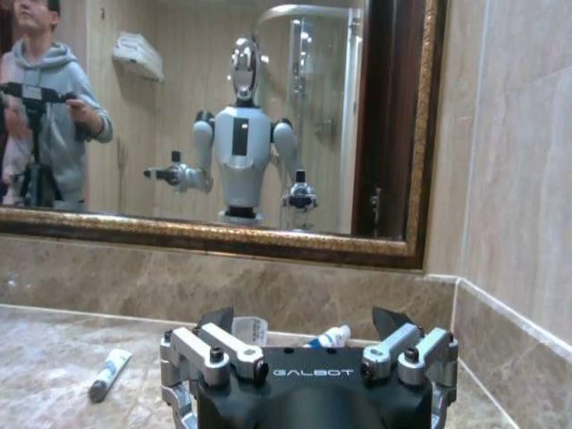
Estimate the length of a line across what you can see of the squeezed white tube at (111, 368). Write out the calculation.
Actual size ≈ 9.4 cm
Edge pixels: (91, 399), (123, 350)
Size in the image = sqrt((123 - 91)^2 + (399 - 350)^2) = 59 px
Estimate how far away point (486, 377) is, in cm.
53.0
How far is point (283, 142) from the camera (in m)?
1.362
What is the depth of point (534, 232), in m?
0.461
